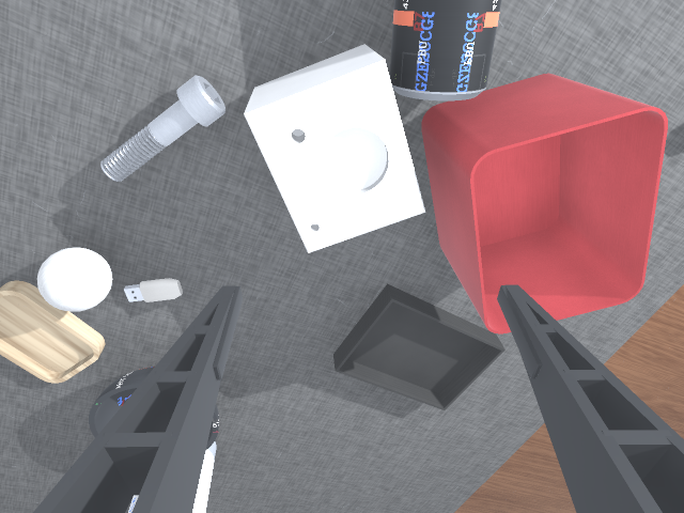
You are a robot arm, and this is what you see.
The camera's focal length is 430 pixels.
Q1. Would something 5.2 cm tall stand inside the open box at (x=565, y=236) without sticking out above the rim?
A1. yep

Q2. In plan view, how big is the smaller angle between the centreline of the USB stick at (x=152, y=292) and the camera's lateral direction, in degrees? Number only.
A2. 5

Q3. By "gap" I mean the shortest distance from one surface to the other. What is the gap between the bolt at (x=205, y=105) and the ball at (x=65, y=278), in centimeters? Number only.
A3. 5.7

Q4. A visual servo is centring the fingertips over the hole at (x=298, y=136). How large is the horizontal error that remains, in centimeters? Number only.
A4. 3.2

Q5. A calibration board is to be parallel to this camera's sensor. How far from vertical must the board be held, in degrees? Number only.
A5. 58

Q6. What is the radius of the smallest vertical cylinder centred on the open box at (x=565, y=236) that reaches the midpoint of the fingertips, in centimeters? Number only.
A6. 11.6

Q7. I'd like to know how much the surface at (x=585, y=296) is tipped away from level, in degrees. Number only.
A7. 90

